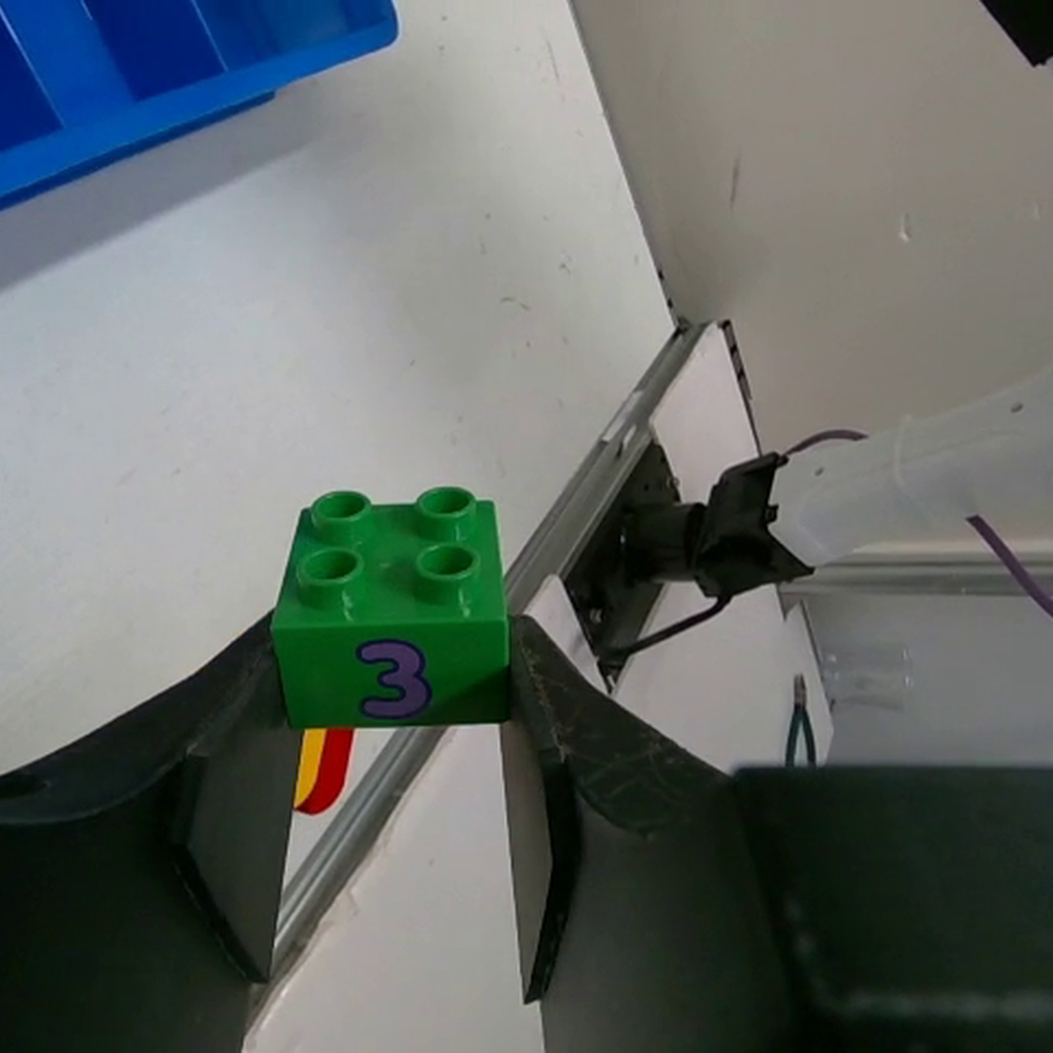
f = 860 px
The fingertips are 23 centimetres off the table.
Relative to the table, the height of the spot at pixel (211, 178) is 0 centimetres.
